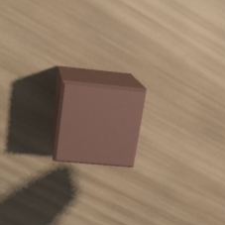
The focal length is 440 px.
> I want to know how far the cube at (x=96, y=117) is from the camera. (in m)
That's 0.171 m.
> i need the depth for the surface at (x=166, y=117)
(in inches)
Somewhere near 8.3 in.
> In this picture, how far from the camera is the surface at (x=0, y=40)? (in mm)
I'd estimate 189 mm.
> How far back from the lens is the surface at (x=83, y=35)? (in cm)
It's 19.4 cm away.
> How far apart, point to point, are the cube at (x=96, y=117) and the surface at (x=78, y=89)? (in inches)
About 0.5 in.
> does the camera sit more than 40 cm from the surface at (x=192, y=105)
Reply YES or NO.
NO
